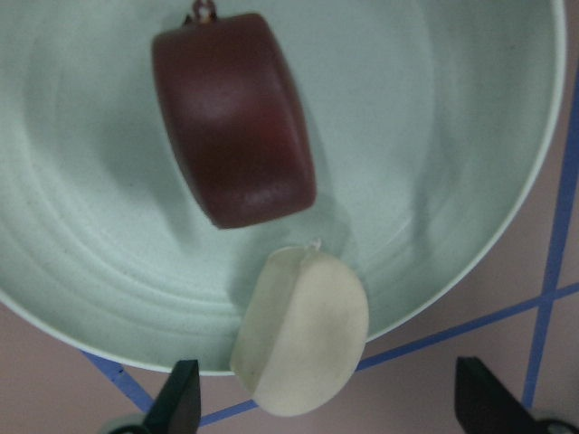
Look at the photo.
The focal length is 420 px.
Prompt: What's the range from the camera to the surface at (x=540, y=116)? A rough figure will do.
Response: 15 cm

Prompt: What's the range from the camera to the surface at (x=34, y=161)? A rough figure will do.
Response: 14 cm

Prompt: What's the range from the camera to the surface at (x=544, y=251)? A rough figure will do.
Response: 23 cm

Prompt: What's the range from the camera to the surface at (x=106, y=252)? A rough figure will do.
Response: 16 cm

Prompt: What's the range from the camera to the surface at (x=496, y=399)? A rough figure will do.
Response: 12 cm

Prompt: What's the range from the camera to the surface at (x=377, y=144)? A rough figure will do.
Response: 16 cm

Prompt: distance from the surface at (x=544, y=251) to the surface at (x=34, y=161)? A rough figure will do.
Response: 24 cm

Prompt: how far away is the surface at (x=287, y=141) from the camera in this shot
A rough figure will do.
Response: 11 cm

